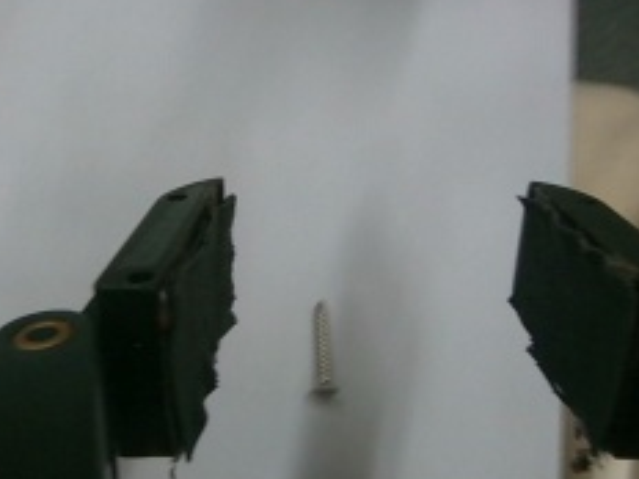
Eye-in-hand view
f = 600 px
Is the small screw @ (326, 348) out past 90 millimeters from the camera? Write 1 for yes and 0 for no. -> 1
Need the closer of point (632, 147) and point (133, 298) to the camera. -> point (133, 298)
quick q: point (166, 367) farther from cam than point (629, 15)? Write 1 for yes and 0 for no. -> 0
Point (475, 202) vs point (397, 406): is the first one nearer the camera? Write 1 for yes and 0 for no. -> 0
